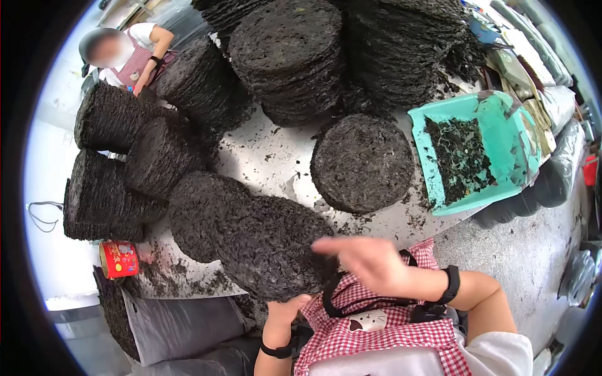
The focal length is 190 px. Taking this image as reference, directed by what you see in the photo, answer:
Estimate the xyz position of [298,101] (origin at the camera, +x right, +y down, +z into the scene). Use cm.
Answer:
(-4.2, -19.3, 36.6)

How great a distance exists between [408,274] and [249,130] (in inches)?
18.91

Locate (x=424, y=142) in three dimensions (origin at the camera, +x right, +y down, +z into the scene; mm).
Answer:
(243, -117, 383)

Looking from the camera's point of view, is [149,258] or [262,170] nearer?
[262,170]

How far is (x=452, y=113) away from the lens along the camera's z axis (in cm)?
36.6

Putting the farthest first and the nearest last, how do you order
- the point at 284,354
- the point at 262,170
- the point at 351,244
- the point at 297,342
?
the point at 262,170
the point at 297,342
the point at 284,354
the point at 351,244

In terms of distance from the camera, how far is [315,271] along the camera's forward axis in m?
0.261

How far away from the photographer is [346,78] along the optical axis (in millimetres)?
388

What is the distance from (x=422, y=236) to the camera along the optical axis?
14.89 inches

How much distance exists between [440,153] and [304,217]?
0.337 meters

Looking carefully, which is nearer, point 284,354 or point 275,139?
point 284,354

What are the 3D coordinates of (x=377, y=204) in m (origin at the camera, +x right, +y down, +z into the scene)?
(0.111, 0.021, 0.353)

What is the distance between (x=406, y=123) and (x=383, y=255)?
32.9 cm

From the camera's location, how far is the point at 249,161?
1.501 ft

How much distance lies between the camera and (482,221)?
0.831m

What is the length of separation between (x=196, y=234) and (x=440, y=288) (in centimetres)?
46.6

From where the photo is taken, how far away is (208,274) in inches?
17.57

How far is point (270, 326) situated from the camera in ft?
0.863

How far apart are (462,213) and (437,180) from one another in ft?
0.352

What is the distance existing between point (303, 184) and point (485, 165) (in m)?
0.462

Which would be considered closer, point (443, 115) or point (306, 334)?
point (306, 334)

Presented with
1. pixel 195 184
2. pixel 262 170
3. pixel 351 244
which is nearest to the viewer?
pixel 351 244

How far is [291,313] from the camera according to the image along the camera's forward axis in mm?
242
